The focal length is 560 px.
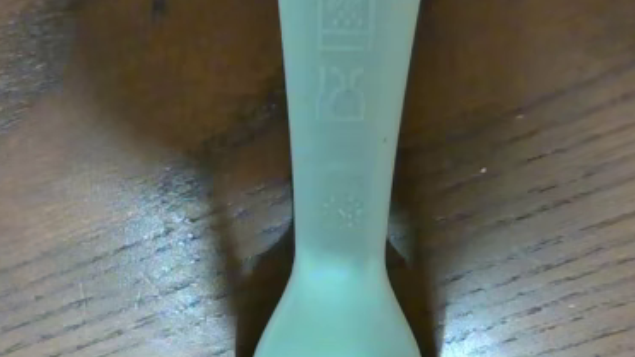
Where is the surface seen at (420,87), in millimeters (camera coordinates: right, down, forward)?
(13, -11, 69)

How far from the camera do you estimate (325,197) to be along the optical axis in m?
0.07

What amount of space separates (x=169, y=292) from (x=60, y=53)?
3.8 cm

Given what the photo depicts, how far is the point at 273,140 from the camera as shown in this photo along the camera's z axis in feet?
0.24

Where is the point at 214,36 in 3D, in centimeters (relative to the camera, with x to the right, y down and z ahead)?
(-1.2, -1.7, 6.7)

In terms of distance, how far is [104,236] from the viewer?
8.1 centimetres

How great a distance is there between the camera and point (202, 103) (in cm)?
7.1

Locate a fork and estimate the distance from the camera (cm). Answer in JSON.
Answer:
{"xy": [345, 158], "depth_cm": 6.8}

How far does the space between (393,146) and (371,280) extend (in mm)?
20

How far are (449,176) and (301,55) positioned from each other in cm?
2.6

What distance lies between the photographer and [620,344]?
87 mm

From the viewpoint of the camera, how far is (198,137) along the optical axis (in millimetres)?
73

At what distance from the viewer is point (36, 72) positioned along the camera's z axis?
70 millimetres

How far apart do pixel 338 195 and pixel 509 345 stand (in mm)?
42

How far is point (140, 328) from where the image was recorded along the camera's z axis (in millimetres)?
89
